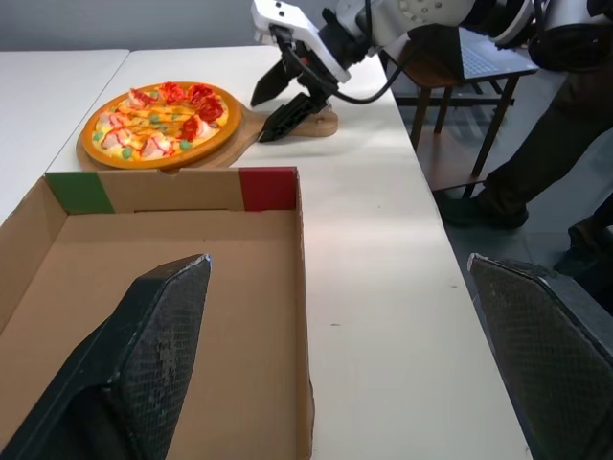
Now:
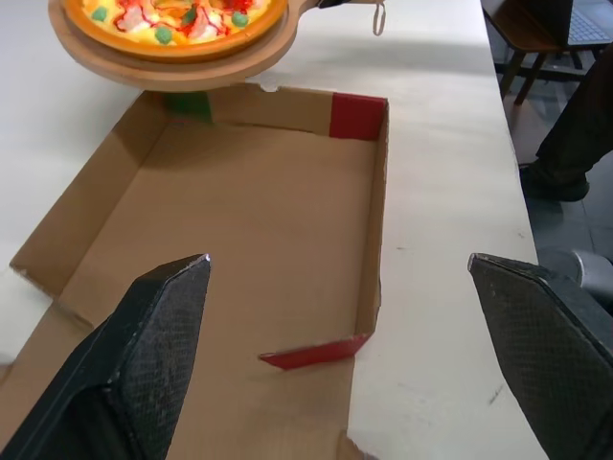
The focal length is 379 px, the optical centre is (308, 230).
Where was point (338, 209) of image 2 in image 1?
[260, 294]
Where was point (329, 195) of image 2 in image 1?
[249, 278]
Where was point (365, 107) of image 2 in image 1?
[275, 178]
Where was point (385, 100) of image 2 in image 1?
[294, 168]
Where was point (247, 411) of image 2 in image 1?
out of view
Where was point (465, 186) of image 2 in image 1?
[390, 243]
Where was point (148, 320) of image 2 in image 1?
on the gripper
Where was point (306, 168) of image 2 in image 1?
[221, 251]
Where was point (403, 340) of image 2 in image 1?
[349, 440]
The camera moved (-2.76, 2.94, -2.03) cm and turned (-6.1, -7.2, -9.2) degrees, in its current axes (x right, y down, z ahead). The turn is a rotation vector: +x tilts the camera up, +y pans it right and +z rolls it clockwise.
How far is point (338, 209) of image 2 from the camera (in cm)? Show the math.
Same point in image 1: (260, 294)
Lens distortion: small
Without the rotation = (260, 294) rotated by (6.1, 7.2, 9.2) degrees = (302, 248)
Parallax in y = 248 - 209 = 39 px
Pixels from centre = 248 - 230 = 18 px
Depth = (focal length * move down - pixels from centre * move ahead) / parallax = (379 * 2.94 - 18 * (-2.03)) / 39 = (1114.26 - (-36.54)) / 39 = 1150.8 / 39 = 29.5 cm
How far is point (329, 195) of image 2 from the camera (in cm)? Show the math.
Same point in image 1: (249, 278)
Lens distortion: small
Without the rotation = (249, 278) rotated by (6.1, 7.2, 9.2) degrees = (294, 231)
Parallax in y = 231 - 195 = 36 px
Pixels from centre = 231 - 230 = 1 px
Depth = (focal length * move down - pixels from centre * move ahead) / parallax = (379 * 2.94 - 1 * (-2.03)) / 36 = (1114.26 - (-2.03)) / 36 = 1116.29 / 36 = 31.0 cm
